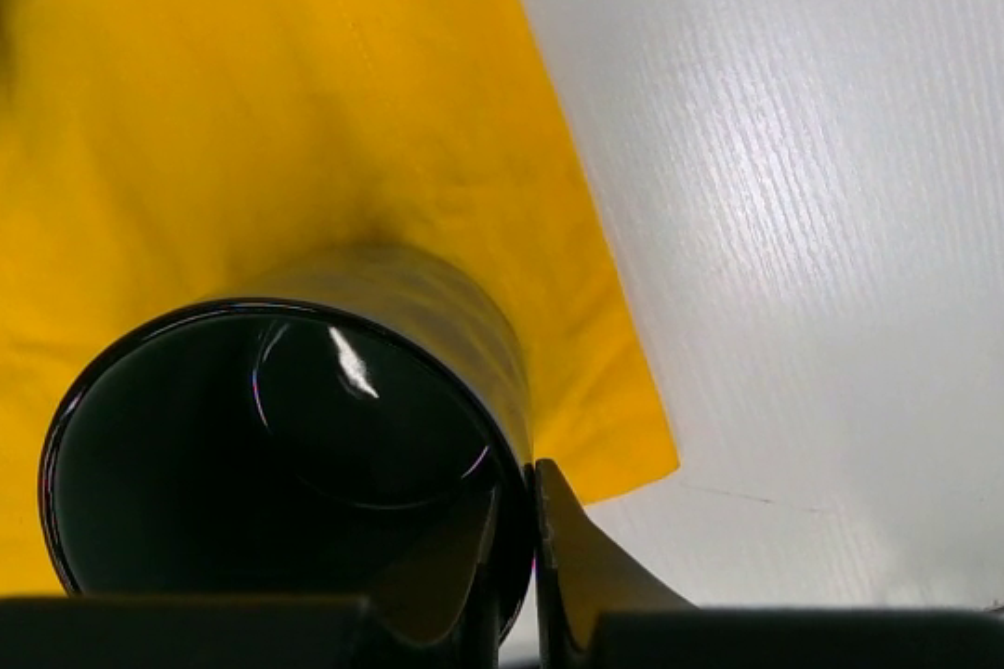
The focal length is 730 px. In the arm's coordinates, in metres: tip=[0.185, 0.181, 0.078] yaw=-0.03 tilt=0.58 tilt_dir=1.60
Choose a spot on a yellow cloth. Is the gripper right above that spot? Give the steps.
Yellow cloth: at (183, 116)
Where the gripper would land: (526, 404)
Gap right in the image ≈ -0.090 m
Gap up in the image ≈ 0.072 m
Image right, in the arm's axes = (cos(yaw), sin(yaw)) = (cos(-0.03), sin(-0.03)) = (1.000, -0.030)
Image up, in the arm's axes = (-sin(yaw), cos(yaw)) = (0.030, 1.000)
Move = gap right × image right + gap up × image up = -0.090 × (1.000, -0.030) + 0.072 × (0.030, 1.000) = (-0.088, 0.075) m
Target = tip + move = (0.185, 0.181) + (-0.088, 0.075) = (0.097, 0.256) m
Distance to move = √((-0.088)² + 0.075²) = 0.116 m
Lined up (within 0.02 m)? 0.116 ≥ 0.02, so no
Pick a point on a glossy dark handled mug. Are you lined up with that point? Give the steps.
Glossy dark handled mug: at (281, 435)
Where the gripper would land: (526, 404)
Gap right in the image ≈ -0.067 m
Gap up in the image ≈ -0.010 m
Image right, in the arm's axes = (cos(yaw), sin(yaw)) = (cos(-0.03), sin(-0.03)) = (1.000, -0.030)
Image up, in the arm's axes = (-sin(yaw), cos(yaw)) = (0.030, 1.000)
Move = gap right × image right + gap up × image up = -0.067 × (1.000, -0.030) + (-0.010) × (0.030, 1.000) = (-0.067, -0.008) m
Target = tip + move = (0.185, 0.181) + (-0.067, -0.008) = (0.118, 0.173) m
Distance to move = √((-0.067)² + (-0.008)²) = 0.067 m
Lined up (within 0.02 m)? 0.067 ≥ 0.02, so no
